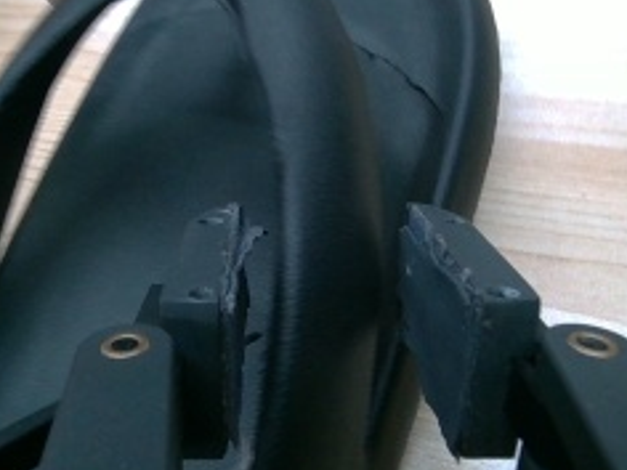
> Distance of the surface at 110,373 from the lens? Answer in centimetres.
6.4 centimeters
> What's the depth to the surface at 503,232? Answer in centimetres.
15.1 centimeters
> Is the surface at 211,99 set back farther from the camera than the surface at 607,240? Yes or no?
yes
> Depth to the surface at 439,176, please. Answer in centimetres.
13.2 centimeters
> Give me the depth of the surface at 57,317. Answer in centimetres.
15.8 centimeters
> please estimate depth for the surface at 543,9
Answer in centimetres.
17.9 centimeters
